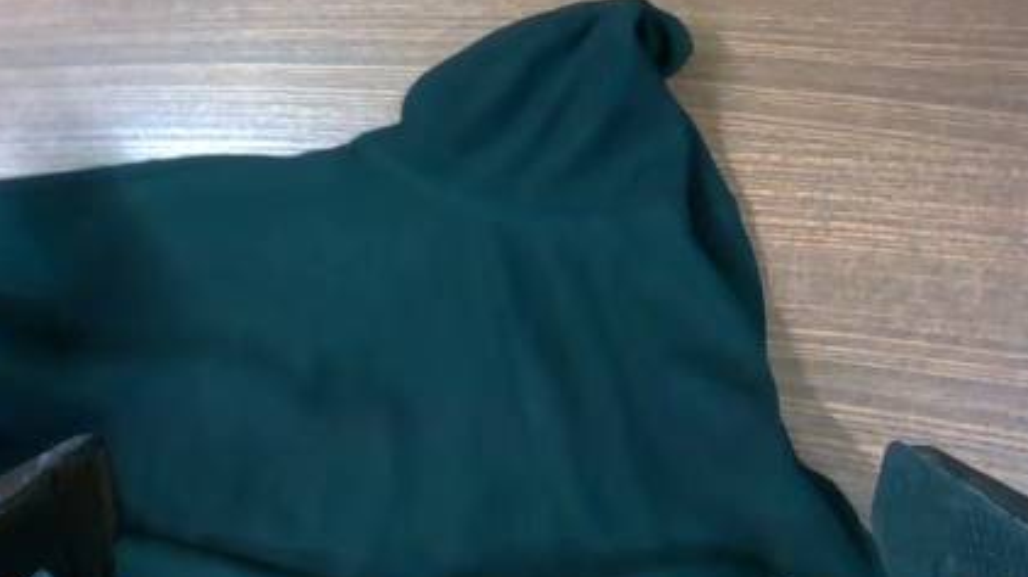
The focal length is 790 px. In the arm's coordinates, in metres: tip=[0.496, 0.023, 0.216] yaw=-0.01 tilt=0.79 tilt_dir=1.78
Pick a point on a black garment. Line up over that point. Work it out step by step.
Black garment: at (400, 339)
Going straight down, the gripper lands at: (640, 473)
Offset right in the picture ~ -0.102 m
Offset up in the picture ~ 0.054 m
Picture right, in the arm's axes = (cos(yaw), sin(yaw)) = (cos(-0.01), sin(-0.01)) = (1.000, -0.010)
Picture up, in the arm's axes = (-sin(yaw), cos(yaw)) = (0.010, 1.000)
Move = offset right * picture right + offset up * picture up = -0.102 * (1.000, -0.010) + 0.054 * (0.010, 1.000) = (-0.101, 0.055) m
New position = tip + move = (0.496, 0.023) + (-0.101, 0.055) = (0.395, 0.078) m
Distance to move = sqrt((-0.101)**2 + 0.055**2) = 0.115 m
Lined up already (within 0.02 m)? 0.115 >= 0.02, so no
